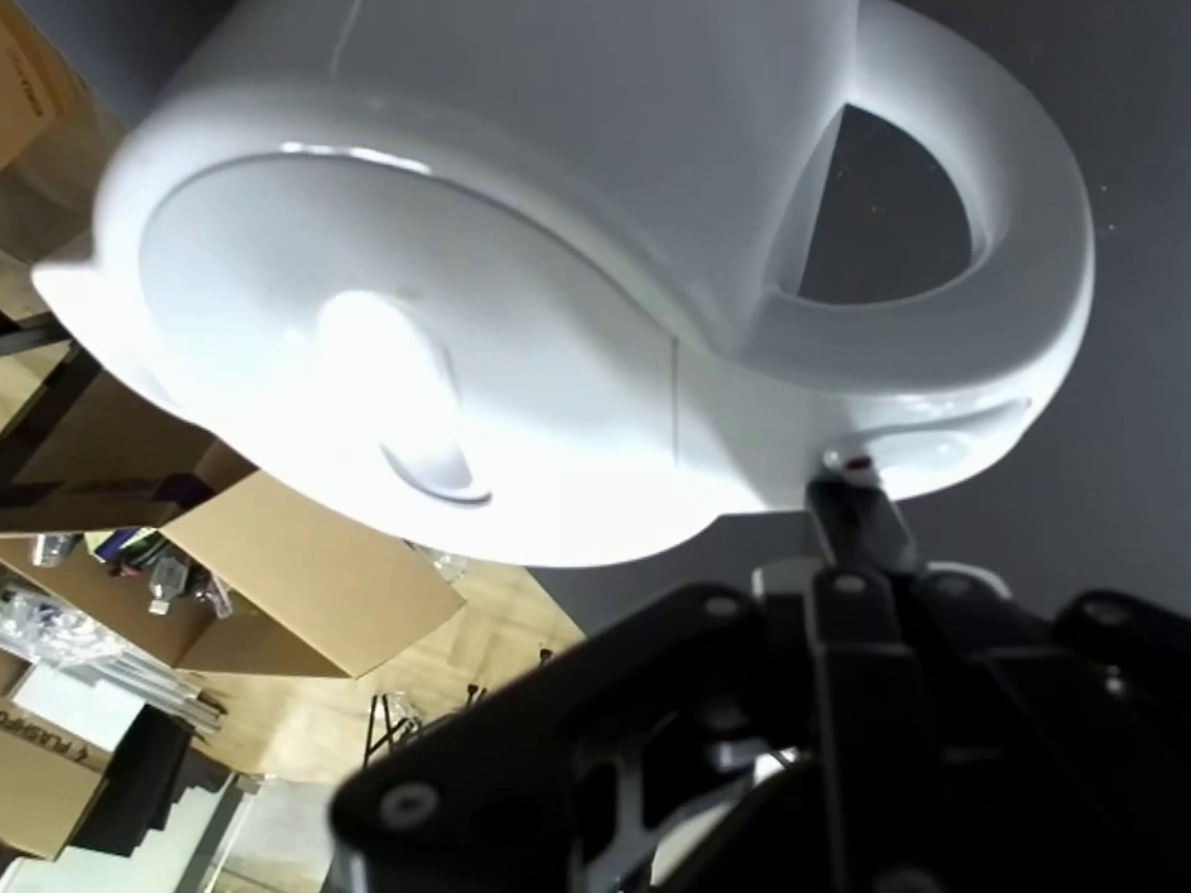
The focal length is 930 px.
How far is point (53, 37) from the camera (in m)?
0.349
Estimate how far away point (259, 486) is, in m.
1.546
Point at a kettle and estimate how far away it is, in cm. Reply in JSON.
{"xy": [553, 173], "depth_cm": 12.5}
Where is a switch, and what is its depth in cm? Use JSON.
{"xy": [911, 452], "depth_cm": 15.4}
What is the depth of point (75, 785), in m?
3.417
